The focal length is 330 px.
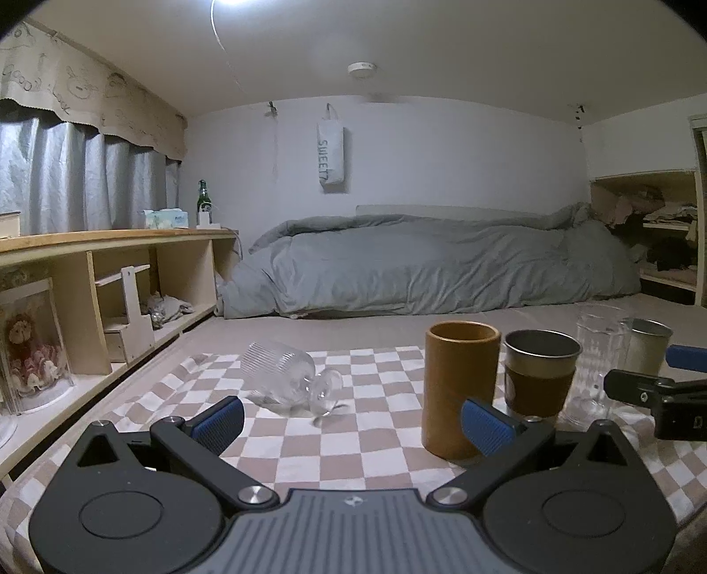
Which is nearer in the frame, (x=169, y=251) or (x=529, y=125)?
(x=169, y=251)

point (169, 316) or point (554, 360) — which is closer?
point (554, 360)

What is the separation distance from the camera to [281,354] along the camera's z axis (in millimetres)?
413

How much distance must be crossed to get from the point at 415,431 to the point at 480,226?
1328mm

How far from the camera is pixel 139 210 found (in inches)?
43.44

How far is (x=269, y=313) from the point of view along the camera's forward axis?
1160mm

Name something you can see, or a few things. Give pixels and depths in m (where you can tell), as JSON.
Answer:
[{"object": "grey duvet", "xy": [432, 270], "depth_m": 1.201}, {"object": "wooden shelf", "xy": [88, 282], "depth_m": 0.486}, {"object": "checkered cloth", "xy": [363, 442], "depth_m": 0.334}, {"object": "brown cylinder cup", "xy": [460, 388], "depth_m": 0.278}, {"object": "clear ribbed glass cup", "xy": [289, 379]}]

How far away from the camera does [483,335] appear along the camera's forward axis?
1.011 feet

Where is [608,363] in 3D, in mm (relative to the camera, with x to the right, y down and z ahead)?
(290, 46, 291)

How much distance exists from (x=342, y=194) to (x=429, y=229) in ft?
1.448

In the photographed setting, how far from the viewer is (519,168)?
1.468m

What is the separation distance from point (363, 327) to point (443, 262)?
1.453 ft

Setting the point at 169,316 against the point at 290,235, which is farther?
the point at 290,235

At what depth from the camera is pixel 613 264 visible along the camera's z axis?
1211 millimetres

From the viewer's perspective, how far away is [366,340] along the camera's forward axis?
35.86 inches

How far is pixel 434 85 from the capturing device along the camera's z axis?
1226 millimetres

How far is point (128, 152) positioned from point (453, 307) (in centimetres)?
142.0

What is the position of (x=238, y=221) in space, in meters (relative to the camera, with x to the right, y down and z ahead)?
(-0.549, -0.488, 1.475)
